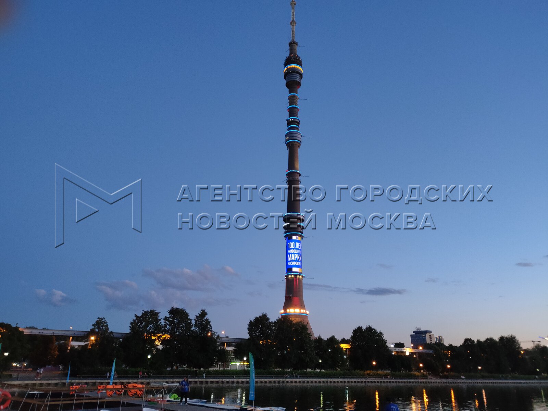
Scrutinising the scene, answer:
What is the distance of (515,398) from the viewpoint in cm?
7606

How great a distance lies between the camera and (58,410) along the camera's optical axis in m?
33.2

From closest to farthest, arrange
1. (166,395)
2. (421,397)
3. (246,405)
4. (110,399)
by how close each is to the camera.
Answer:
(110,399), (246,405), (166,395), (421,397)

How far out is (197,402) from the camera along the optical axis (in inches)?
1521

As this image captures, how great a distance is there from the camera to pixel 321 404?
5356 cm

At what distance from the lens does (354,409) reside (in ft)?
164

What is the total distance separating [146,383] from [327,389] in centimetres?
3404

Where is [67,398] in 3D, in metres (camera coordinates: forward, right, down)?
(29.34, -14.08, 13.21)

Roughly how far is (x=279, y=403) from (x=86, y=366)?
4447cm

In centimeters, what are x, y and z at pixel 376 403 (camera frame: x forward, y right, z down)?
(5728, 1373, 2643)

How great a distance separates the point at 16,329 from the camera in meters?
76.4

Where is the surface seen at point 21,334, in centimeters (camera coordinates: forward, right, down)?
(7712, -4544, 2323)

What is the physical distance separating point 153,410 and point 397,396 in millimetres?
54209

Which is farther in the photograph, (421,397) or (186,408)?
(421,397)

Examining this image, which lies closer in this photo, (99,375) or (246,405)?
(246,405)

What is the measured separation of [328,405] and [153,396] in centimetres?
2162

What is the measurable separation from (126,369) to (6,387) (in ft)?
120

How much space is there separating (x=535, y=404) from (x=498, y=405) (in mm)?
7752

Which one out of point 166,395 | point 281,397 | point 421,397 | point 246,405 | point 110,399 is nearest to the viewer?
point 110,399

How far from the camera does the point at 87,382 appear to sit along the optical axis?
63.1 m

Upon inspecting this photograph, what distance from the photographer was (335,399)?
60.6m

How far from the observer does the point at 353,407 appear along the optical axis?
51656 millimetres
